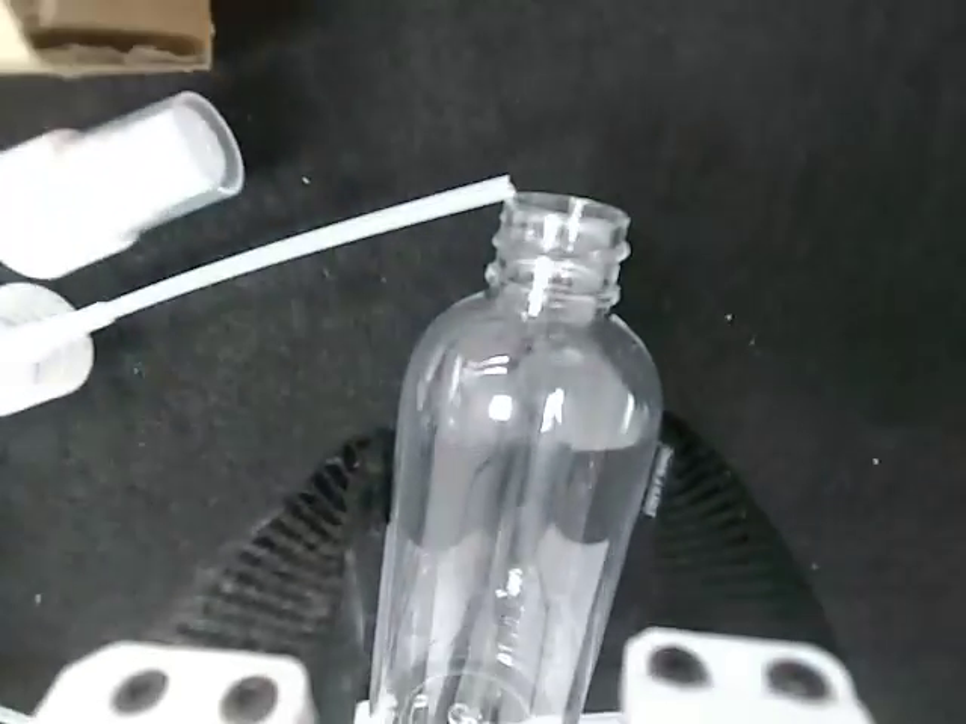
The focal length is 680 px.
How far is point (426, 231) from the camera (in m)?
0.135
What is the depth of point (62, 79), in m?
0.128
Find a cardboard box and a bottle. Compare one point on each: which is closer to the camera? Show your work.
Cardboard box: pixel (49, 36), depth: about 8.1 cm
Bottle: pixel (532, 403), depth: about 11.0 cm
Comparison: 8.1 < 11.0
Closer: cardboard box
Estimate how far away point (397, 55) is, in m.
0.124
